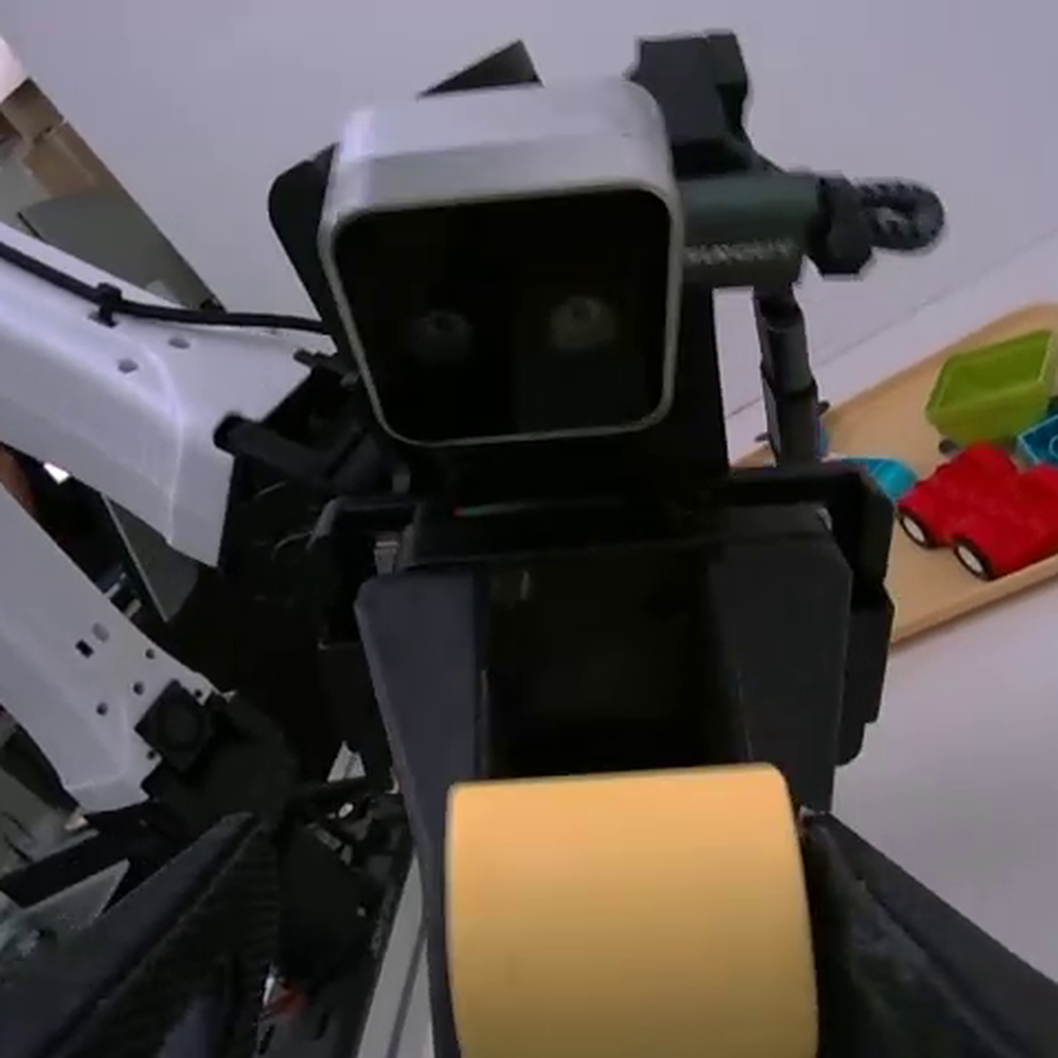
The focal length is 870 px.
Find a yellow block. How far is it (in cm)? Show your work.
Position in the image: (631, 913)
Edge pixels: (448, 911), (807, 911)
Size in pixels = 807 - 448 = 359 px
Real size: about 3.2 cm
Depth = focal length * real size / size in pixels = 870 * 3.2 / 359 = 7.8 cm
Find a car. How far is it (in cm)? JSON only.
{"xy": [1003, 516], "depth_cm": 42.8}
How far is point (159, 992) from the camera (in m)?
0.067
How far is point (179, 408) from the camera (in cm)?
24.9
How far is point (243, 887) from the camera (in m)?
0.085
